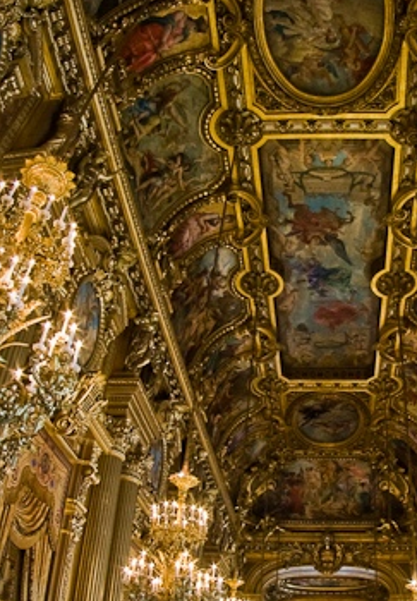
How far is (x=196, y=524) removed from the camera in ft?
39.5

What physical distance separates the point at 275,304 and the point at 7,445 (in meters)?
12.0

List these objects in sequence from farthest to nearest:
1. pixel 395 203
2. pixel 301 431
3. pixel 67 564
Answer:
pixel 301 431
pixel 395 203
pixel 67 564

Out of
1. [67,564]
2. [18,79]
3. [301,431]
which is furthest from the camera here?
[301,431]

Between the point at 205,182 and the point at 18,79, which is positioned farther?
the point at 205,182

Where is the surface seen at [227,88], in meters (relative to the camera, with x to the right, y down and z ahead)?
(0.35, -3.32, 12.93)

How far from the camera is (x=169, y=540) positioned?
11.6 meters

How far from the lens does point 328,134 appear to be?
13693 millimetres

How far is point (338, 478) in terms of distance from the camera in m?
27.5

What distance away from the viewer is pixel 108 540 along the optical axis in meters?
13.2

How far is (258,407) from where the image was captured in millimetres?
22543

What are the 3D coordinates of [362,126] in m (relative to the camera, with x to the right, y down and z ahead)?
(2.66, -2.94, 13.49)

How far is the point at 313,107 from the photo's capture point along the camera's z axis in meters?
13.2

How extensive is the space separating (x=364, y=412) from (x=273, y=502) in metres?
7.64

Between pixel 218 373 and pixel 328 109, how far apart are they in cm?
889

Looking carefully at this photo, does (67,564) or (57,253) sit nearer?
(57,253)

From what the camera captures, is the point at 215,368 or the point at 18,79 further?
the point at 215,368

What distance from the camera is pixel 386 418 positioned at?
73.5 feet

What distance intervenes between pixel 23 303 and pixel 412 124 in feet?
27.9

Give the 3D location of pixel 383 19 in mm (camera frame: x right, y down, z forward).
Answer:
(2630, -4129, 11897)

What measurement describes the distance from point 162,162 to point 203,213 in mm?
1827

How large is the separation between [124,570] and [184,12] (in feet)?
28.6

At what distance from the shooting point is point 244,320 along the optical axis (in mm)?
18603
